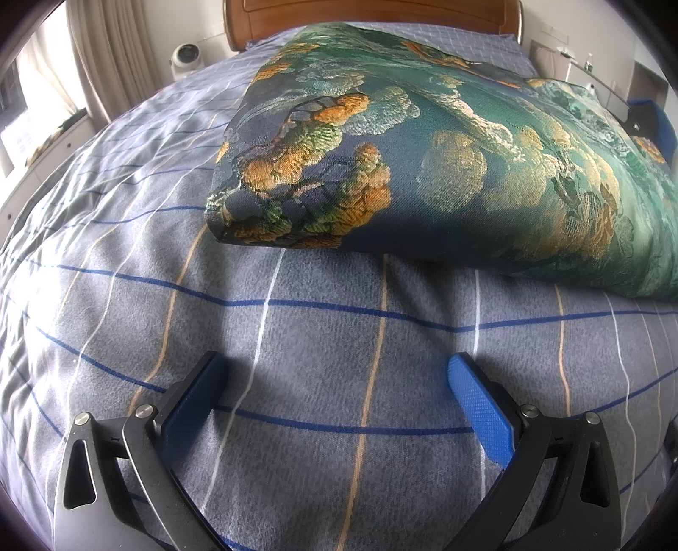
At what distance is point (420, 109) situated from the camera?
0.241ft

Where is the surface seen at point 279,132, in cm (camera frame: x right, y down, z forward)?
(-1.9, -5.2, 8.0)

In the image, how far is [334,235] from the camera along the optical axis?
0.091 meters

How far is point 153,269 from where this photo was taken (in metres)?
0.123

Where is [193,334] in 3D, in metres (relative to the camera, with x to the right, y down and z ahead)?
(-0.064, 0.023, 0.105)

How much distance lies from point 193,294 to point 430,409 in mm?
116

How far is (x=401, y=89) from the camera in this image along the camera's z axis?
78 mm

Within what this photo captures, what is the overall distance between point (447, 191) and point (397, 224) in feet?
0.061

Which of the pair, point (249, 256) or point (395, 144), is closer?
point (395, 144)

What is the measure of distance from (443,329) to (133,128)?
538 mm

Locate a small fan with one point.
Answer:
[187, 57]

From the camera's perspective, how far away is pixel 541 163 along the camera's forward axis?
6.5 cm

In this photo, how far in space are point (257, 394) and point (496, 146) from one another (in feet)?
0.408

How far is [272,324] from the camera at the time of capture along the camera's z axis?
0.104 m

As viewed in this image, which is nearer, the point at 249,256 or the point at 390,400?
the point at 390,400

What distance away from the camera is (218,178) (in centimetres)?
8.2

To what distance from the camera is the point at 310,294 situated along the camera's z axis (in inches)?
4.32
